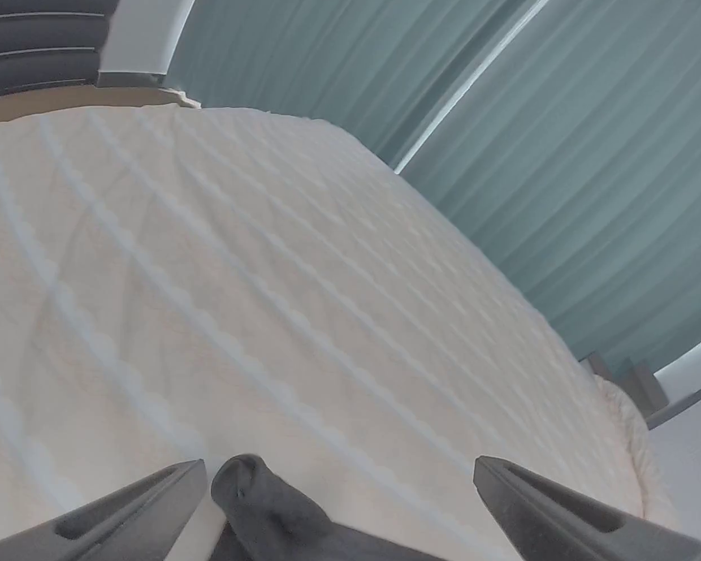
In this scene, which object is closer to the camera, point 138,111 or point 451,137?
point 138,111

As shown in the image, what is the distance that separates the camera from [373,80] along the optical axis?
1203mm

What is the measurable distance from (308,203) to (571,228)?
4.115ft

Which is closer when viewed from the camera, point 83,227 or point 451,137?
point 83,227

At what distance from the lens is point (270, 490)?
0.15 m

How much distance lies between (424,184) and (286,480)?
1.34 m

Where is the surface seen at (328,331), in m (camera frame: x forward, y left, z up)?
(0.294, 0.022, -0.051)

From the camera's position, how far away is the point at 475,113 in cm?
111.1

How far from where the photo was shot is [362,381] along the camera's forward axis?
0.27 meters

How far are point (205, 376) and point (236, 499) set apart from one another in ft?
0.29

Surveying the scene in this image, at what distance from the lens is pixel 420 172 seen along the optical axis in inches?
51.17

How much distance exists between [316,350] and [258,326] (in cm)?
5.9

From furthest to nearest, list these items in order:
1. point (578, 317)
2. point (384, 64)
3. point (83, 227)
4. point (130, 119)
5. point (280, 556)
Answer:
point (578, 317) > point (384, 64) > point (130, 119) > point (83, 227) > point (280, 556)

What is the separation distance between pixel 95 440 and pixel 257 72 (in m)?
1.76

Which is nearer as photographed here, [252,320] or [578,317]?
[252,320]

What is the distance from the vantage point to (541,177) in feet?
3.66

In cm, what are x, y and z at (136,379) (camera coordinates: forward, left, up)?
(15.6, 14.0, -6.1)

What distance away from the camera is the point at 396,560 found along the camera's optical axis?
15.9 centimetres

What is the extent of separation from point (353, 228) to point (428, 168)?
0.96m

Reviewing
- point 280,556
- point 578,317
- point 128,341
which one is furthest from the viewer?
point 578,317

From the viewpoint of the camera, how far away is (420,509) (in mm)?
205

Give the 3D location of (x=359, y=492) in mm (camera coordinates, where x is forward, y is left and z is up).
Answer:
(190, -8, -162)

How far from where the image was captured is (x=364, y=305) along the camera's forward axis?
0.36m
